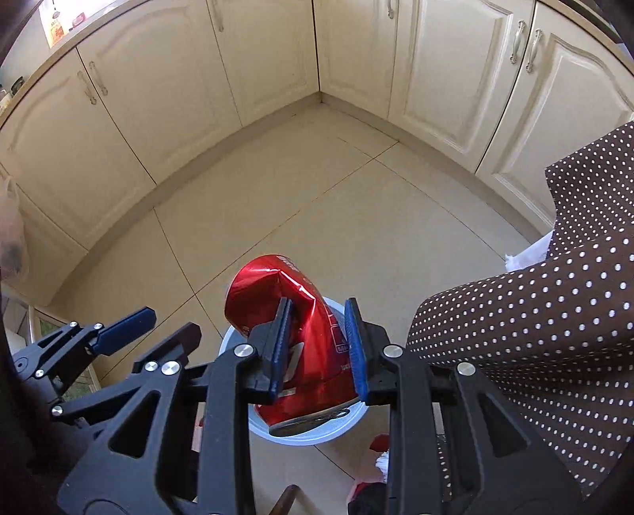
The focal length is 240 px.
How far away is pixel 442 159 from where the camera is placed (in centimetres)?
80.7

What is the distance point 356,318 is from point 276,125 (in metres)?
1.133

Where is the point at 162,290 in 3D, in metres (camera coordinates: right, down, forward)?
(-0.515, 0.150, 0.680)

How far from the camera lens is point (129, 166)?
0.662 metres

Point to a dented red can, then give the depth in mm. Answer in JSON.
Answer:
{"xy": [316, 350], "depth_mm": 103}

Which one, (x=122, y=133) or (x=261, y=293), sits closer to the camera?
(x=261, y=293)

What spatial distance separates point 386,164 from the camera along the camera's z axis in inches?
34.33

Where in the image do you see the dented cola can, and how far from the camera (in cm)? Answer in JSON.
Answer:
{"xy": [274, 285], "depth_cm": 12.8}

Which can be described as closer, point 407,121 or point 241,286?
point 241,286

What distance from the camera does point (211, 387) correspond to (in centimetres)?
5.6

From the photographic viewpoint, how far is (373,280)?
2.171ft

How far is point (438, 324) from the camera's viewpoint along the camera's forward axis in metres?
0.247

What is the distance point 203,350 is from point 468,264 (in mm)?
823

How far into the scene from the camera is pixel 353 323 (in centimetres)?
9.6

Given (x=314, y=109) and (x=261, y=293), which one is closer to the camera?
(x=261, y=293)

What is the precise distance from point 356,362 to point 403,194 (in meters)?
0.802

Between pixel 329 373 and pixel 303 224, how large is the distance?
0.678m

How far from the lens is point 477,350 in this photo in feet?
0.565

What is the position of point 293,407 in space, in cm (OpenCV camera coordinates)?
(-1.1, 7.2, 9.1)
